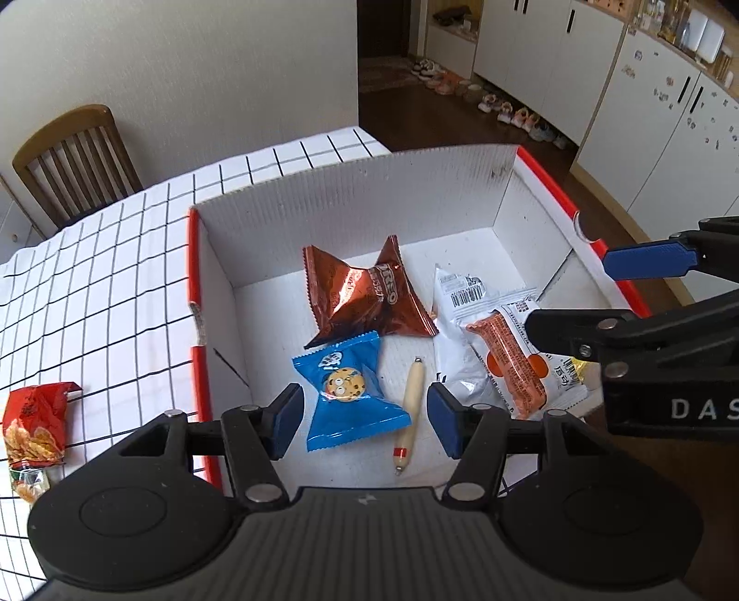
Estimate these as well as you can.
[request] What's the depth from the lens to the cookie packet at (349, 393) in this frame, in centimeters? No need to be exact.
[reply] Roughly 21 centimeters
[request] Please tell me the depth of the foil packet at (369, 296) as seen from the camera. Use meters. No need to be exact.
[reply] Roughly 0.25 meters
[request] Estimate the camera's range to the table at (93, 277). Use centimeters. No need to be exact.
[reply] Roughly 32 centimeters
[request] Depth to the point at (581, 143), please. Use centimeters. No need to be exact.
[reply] Roughly 144 centimeters
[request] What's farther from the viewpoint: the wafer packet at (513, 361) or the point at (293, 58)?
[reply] The point at (293, 58)
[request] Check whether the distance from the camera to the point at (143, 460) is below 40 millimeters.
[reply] No
